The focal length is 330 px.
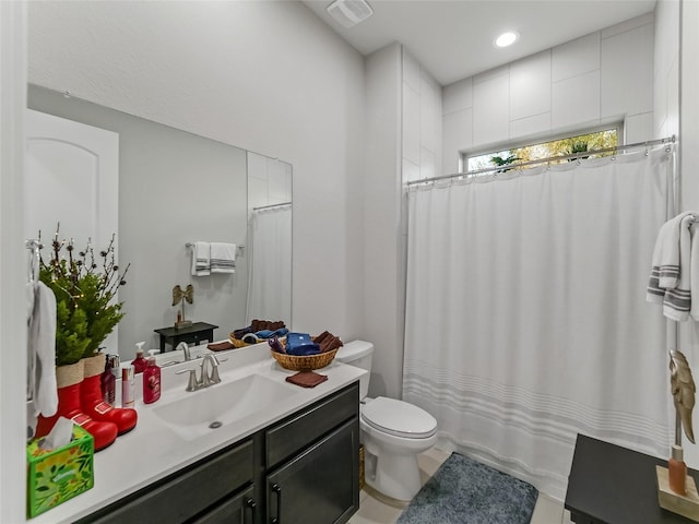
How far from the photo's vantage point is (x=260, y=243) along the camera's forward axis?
71.5 inches

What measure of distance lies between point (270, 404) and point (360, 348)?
0.95m

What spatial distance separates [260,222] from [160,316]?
0.68 m

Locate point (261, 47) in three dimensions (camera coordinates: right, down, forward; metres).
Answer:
(-0.49, -1.20, 1.84)

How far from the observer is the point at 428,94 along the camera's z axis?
111 inches

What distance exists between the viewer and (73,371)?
0.97 metres

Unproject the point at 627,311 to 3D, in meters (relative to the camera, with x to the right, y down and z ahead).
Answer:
(1.47, 0.26, 1.74)

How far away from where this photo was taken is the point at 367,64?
8.53 ft

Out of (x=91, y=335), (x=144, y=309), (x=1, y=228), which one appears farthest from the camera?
(x=144, y=309)

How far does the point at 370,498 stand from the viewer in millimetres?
1896

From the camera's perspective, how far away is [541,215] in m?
2.00

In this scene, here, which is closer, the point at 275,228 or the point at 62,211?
the point at 62,211

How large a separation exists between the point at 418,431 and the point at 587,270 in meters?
1.30

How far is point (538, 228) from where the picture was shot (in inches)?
79.0

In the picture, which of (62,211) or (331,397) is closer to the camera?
(62,211)

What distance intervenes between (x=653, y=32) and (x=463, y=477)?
3072 mm

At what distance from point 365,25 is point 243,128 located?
1242 mm

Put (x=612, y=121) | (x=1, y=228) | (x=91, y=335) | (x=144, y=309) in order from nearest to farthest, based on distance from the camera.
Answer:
1. (x=1, y=228)
2. (x=91, y=335)
3. (x=144, y=309)
4. (x=612, y=121)

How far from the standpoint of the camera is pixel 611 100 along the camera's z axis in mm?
2270

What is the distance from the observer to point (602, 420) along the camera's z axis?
1814 millimetres

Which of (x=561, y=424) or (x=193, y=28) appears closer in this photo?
(x=193, y=28)

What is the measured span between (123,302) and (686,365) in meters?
1.88

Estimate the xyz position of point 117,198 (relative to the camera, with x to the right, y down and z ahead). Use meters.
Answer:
(-0.91, -0.25, 1.29)
